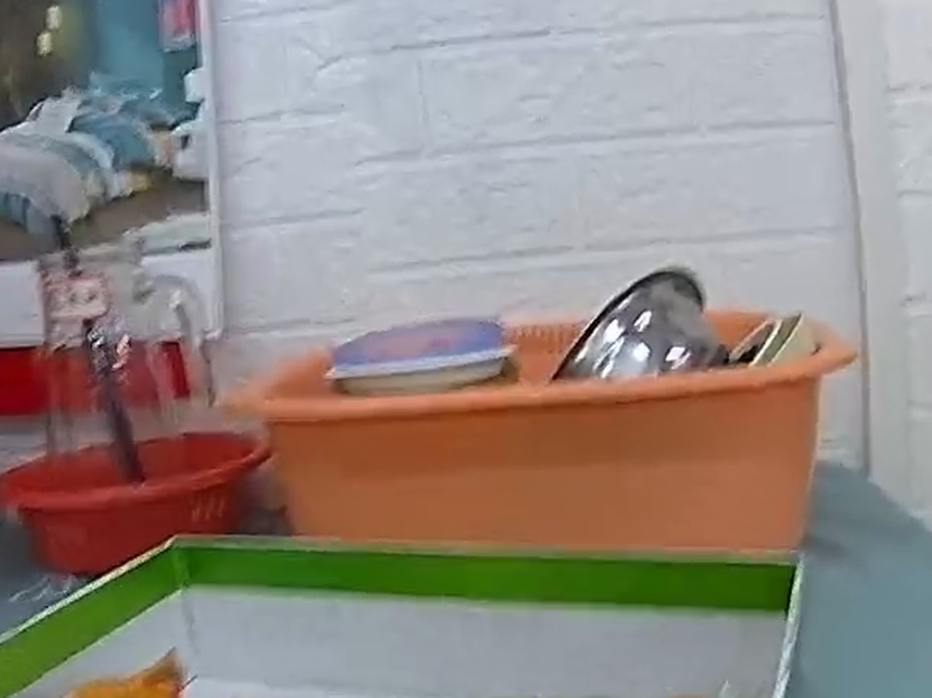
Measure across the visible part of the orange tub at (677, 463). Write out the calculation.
True size: about 27.3 cm
Edges: (268, 430), (815, 440)
Size in pixels = sqrt((815 - 268)^2 + (440 - 430)^2) = 547 px
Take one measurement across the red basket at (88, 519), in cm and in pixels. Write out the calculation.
True size: about 13.5 cm
Edges: (24, 523), (241, 485)
Size in pixels = sqrt((241 - 24)^2 + (523 - 485)^2) = 220 px
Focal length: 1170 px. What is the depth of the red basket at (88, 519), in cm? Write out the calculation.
Distance = focal length * true size / size in pixels = 1170 * 13.5 / 220 = 71.8 cm
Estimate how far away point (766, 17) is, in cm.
69.4
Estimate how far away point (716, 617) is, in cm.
40.7
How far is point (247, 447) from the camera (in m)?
0.775
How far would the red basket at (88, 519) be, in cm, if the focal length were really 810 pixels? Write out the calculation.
Distance = focal length * true size / size in pixels = 810 * 13.5 / 220 = 49.7 cm
